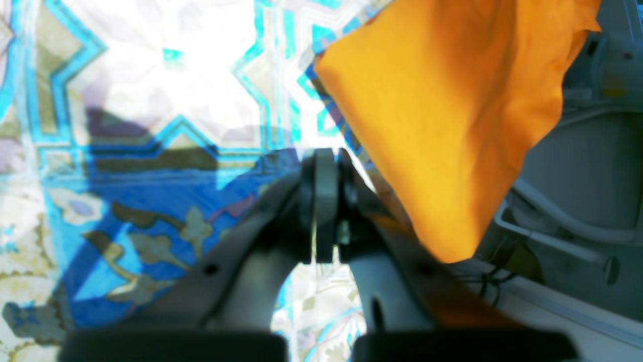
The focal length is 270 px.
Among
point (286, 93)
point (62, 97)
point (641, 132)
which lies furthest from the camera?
point (641, 132)

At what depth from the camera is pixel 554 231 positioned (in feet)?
3.170

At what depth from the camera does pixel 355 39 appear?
0.116 meters

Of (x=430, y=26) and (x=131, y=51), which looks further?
(x=430, y=26)

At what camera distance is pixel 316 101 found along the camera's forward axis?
0.131 meters

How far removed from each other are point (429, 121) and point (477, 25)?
0.192ft

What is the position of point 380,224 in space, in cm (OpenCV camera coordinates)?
(1.6, 1.2, 8.0)

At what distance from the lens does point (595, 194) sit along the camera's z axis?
0.836 m

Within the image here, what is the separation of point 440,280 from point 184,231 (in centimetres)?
9.5

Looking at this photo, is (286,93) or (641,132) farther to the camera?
(641,132)

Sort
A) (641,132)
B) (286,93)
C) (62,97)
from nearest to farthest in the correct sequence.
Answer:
1. (62,97)
2. (286,93)
3. (641,132)

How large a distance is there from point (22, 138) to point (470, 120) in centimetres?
18.6

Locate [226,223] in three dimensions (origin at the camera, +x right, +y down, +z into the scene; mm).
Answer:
(-43, 17, 118)

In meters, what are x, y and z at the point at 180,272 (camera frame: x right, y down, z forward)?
(-0.059, 0.036, 0.111)

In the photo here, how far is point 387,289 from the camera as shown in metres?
0.073

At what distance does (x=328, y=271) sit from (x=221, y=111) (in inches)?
3.95

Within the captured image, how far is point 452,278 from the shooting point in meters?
0.064

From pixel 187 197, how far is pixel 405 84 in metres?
0.108

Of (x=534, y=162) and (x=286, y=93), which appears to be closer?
(x=286, y=93)

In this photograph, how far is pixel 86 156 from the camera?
0.291 ft

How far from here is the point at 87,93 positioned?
8.6 cm

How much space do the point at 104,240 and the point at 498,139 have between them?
216mm

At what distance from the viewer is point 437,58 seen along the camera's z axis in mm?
134
